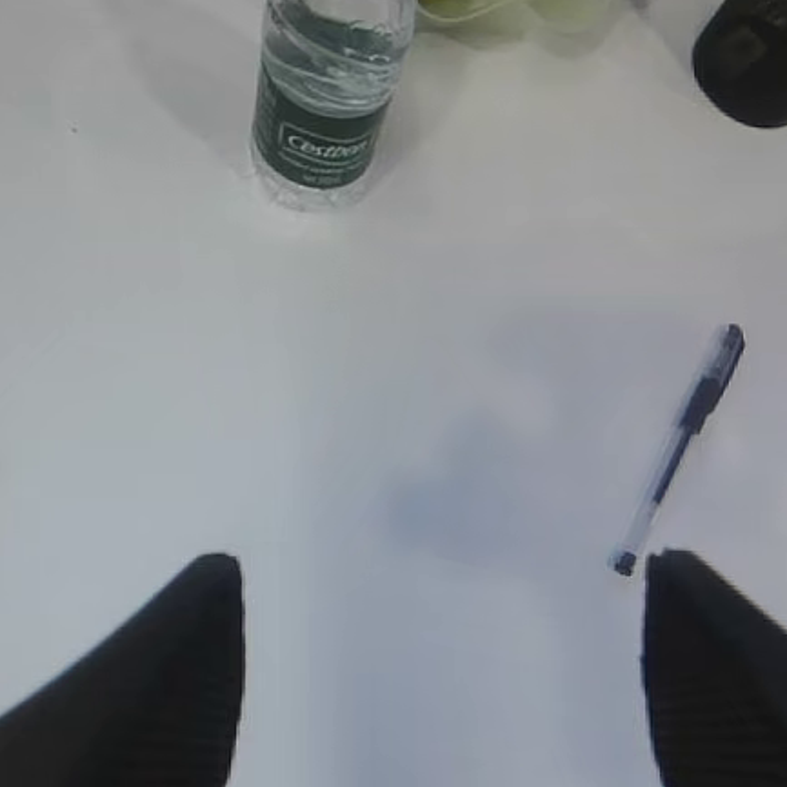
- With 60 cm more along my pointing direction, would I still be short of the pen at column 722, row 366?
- no
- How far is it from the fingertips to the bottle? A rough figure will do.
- 27 cm
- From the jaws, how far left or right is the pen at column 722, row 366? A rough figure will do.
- 14 cm right
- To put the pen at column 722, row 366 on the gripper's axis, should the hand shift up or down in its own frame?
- down
